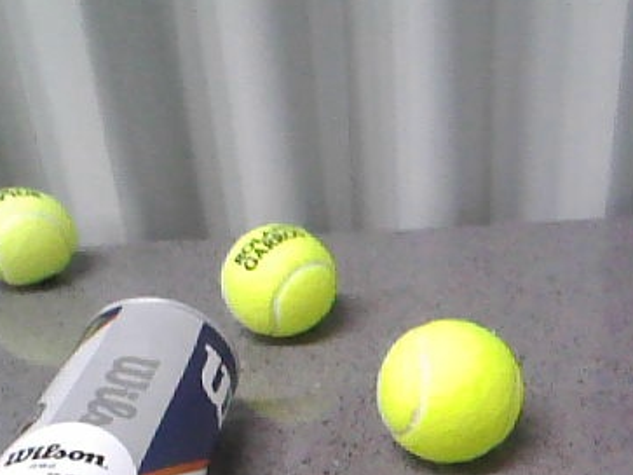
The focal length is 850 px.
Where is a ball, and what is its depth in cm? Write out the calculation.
Location: (452, 392)
Endpoints: (377, 391), (524, 391)
Span in pixels = 524 − 377 = 147 px
Physical span ≈ 6.5 cm
Depth = focal length × physical span ÷ span in pixels = 850 × 6.5 ÷ 147 = 37.6 cm
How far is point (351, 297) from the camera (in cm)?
56.0
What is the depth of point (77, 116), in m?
0.62
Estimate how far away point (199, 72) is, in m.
0.62
